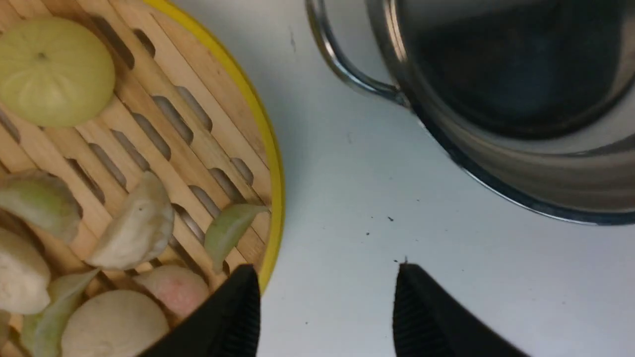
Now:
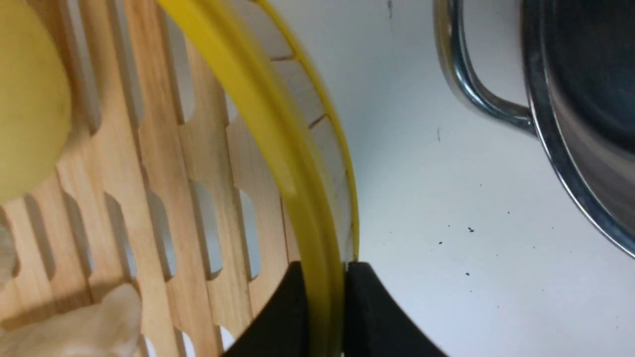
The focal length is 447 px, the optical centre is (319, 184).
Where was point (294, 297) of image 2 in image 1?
on the gripper
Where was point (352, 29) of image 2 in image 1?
[259, 66]
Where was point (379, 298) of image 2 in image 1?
on the gripper
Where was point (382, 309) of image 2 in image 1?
on the gripper
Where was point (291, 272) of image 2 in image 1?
on the gripper
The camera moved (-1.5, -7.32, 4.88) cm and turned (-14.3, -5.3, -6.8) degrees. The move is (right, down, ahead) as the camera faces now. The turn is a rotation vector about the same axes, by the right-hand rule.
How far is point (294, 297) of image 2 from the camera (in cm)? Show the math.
Match in image 1: it moves with the camera, so can't triangulate
Depth by eye ~ 9.4 cm
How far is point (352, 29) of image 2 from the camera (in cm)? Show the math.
Match in image 1: (259, 66)
Lens distortion: small
Without the rotation = (259, 66) rotated by (14.3, 5.3, 6.8) degrees = (320, -68)
Parallax in y = -68 - 29 = -97 px
Pixels from centre = -68 - 184 = -252 px
Depth = (focal length * move down - pixels from centre * move ahead) / parallax = (447 * (-7.32) - (-252) * 4.88) / (-97) = (-3272.04 - (-1229.76)) / (-97) = -2042.28 / (-97) = 21.1 cm
